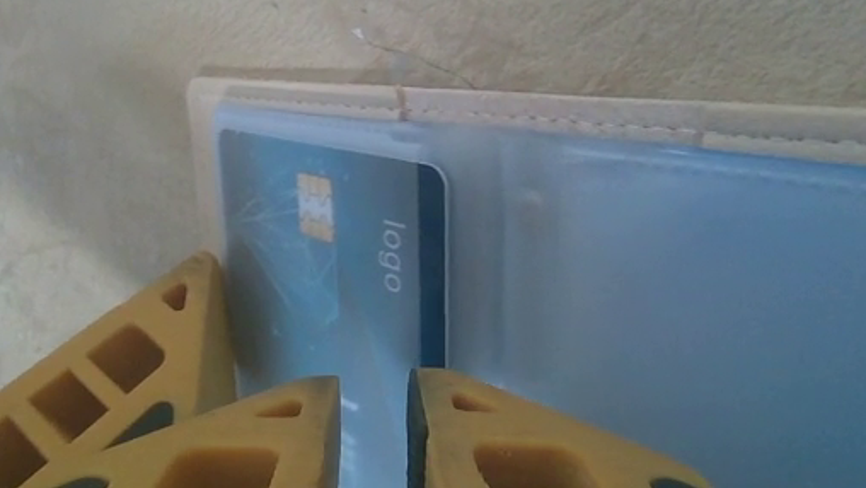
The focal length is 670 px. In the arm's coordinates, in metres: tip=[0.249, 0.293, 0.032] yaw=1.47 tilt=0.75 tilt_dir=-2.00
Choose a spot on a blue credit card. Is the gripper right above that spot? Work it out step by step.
Blue credit card: pixel (328, 249)
Spot straight below the gripper: (437, 363)
Gap right in the image ≈ -0.021 m
Gap up in the image ≈ 0.013 m
Image right, in the arm's axes = (cos(yaw), sin(yaw)) = (cos(1.47), sin(1.47)) = (0.101, 0.995)
Image up, in the arm's axes = (-sin(yaw), cos(yaw)) = (-0.995, 0.101)
Move = gap right × image right + gap up × image up = -0.021 × (0.101, 0.995) + 0.013 × (-0.995, 0.101) = (-0.015, -0.020) m
Goal = tip + move = (0.249, 0.293) + (-0.015, -0.020) = (0.234, 0.273) m
Distance to move = √((-0.015)² + (-0.020)²) = 0.025 m
Lined up (within 0.02 m)? 0.025 ≥ 0.02, so no
